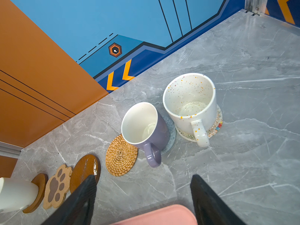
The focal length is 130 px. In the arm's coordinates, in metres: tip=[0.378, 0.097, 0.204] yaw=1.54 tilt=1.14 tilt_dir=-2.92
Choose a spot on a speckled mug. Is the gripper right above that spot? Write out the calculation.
Speckled mug: pixel (189, 103)
Where the gripper would land: (194, 193)
Error right in the picture ≈ 0.032 m, ignoring height (the point only appears left of the landing spot because of the viewpoint)
Error up in the picture ≈ 0.173 m
Picture right, in the arm's axes = (cos(yaw), sin(yaw)) = (cos(1.54), sin(1.54)) = (0.031, 1.000)
Picture up, in the arm's axes = (-sin(yaw), cos(yaw)) = (-1.000, 0.031)
Move = error right × picture right + error up × picture up = 0.032 × (0.031, 1.000) + 0.173 × (-1.000, 0.031) = (-0.172, 0.037) m
Goal = tip + move = (0.378, 0.097) + (-0.172, 0.037) = (0.206, 0.134) m
Distance to move = √((-0.172)² + 0.037²) = 0.176 m
Lined up (within 0.02 m)? 0.176 ≥ 0.02, so no
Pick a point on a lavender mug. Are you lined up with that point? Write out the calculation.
Lavender mug: pixel (144, 126)
Where the gripper would land: (194, 193)
Error right in the picture ≈ -0.088 m
Error up in the picture ≈ 0.142 m
Picture right, in the arm's axes = (cos(yaw), sin(yaw)) = (cos(1.54), sin(1.54)) = (0.031, 1.000)
Picture up, in the arm's axes = (-sin(yaw), cos(yaw)) = (-1.000, 0.031)
Move = error right × picture right + error up × picture up = -0.088 × (0.031, 1.000) + 0.142 × (-1.000, 0.031) = (-0.145, -0.084) m
Goal = tip + move = (0.378, 0.097) + (-0.145, -0.084) = (0.233, 0.013) m
Distance to move = √((-0.145)² + (-0.084)²) = 0.168 m
Lined up (within 0.02 m)? 0.168 ≥ 0.02, so no
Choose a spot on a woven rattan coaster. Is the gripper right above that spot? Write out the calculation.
Woven rattan coaster: pixel (121, 155)
Where the gripper would land: (194, 193)
Error right in the picture ≈ -0.171 m
Error up in the picture ≈ 0.088 m
Picture right, in the arm's axes = (cos(yaw), sin(yaw)) = (cos(1.54), sin(1.54)) = (0.031, 1.000)
Picture up, in the arm's axes = (-sin(yaw), cos(yaw)) = (-1.000, 0.031)
Move = error right × picture right + error up × picture up = -0.171 × (0.031, 1.000) + 0.088 × (-1.000, 0.031) = (-0.093, -0.168) m
Goal = tip + move = (0.378, 0.097) + (-0.093, -0.168) = (0.285, -0.071) m
Distance to move = √((-0.093)² + (-0.168)²) = 0.192 m
Lined up (within 0.02 m)? 0.192 ≥ 0.02, so no
